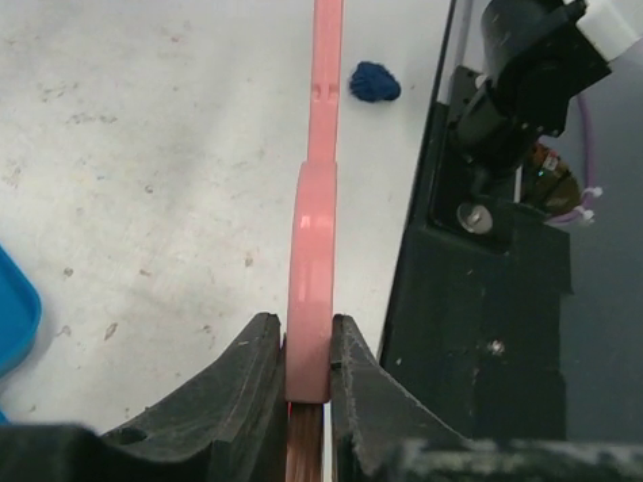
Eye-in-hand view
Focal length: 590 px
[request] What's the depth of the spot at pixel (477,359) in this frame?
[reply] 394 millimetres.
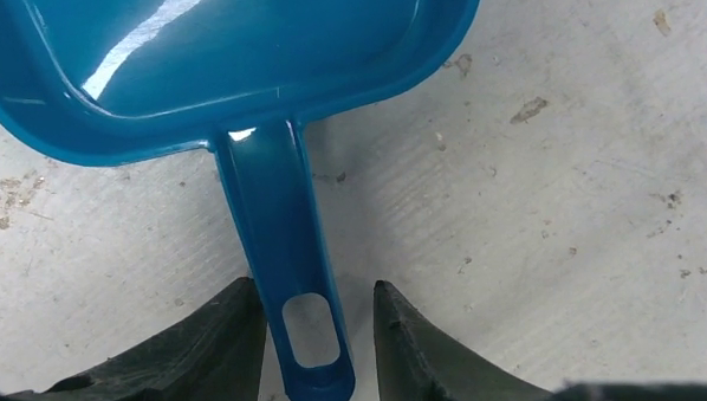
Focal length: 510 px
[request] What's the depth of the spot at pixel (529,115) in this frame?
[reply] 148 millimetres.
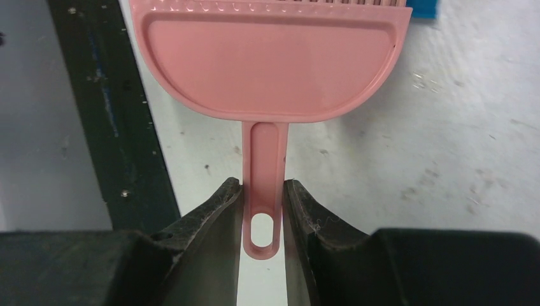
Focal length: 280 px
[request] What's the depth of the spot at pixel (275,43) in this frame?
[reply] 117 millimetres.
